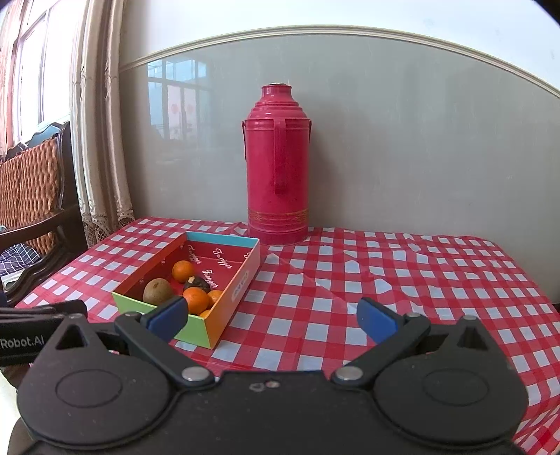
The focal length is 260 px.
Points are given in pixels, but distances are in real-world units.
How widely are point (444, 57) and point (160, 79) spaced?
0.835 m

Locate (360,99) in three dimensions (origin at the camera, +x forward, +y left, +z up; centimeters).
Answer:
(56.5, -22.2, 34.7)

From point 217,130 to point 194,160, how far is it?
0.119m

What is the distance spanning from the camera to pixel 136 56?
0.643 m

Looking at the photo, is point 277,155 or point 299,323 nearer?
point 299,323

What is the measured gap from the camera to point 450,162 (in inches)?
22.04

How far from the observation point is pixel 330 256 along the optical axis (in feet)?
1.789

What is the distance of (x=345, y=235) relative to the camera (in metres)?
0.637

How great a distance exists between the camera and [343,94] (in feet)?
1.874

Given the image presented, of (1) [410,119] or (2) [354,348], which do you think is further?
(1) [410,119]

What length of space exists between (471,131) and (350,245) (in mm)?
477

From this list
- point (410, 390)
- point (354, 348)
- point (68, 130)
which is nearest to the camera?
point (410, 390)

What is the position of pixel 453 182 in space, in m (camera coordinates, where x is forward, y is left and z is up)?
(0.578, -0.493, 0.149)

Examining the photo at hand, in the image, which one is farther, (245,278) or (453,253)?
(453,253)

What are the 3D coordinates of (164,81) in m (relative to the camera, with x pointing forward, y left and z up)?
(0.658, 0.339, 0.486)

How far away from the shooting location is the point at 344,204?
68.0 cm

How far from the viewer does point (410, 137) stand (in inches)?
22.41

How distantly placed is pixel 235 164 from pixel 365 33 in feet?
1.707

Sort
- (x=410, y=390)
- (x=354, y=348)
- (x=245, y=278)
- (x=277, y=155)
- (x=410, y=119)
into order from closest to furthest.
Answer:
(x=410, y=390), (x=354, y=348), (x=245, y=278), (x=277, y=155), (x=410, y=119)

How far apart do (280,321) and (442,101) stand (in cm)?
65.9

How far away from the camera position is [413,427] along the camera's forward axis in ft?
0.115

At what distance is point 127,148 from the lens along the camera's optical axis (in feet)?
2.543

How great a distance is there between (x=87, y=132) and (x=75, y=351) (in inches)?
33.35
